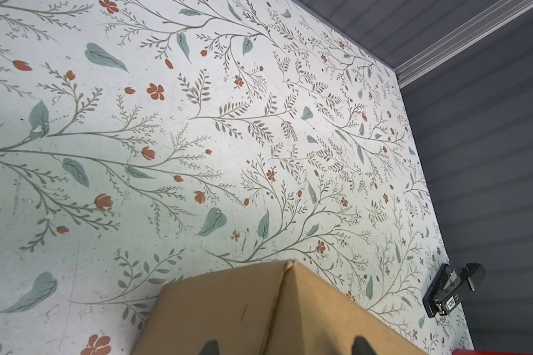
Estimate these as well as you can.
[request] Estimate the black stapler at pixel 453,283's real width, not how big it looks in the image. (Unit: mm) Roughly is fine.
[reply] 70
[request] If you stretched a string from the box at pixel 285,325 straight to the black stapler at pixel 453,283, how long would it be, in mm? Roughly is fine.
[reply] 531
